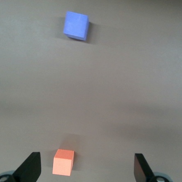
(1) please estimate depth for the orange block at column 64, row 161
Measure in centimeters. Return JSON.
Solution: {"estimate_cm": 53.0}
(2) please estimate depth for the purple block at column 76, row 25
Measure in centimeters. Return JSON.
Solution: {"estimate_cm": 44.3}
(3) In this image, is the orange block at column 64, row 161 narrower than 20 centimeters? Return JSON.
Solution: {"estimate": true}
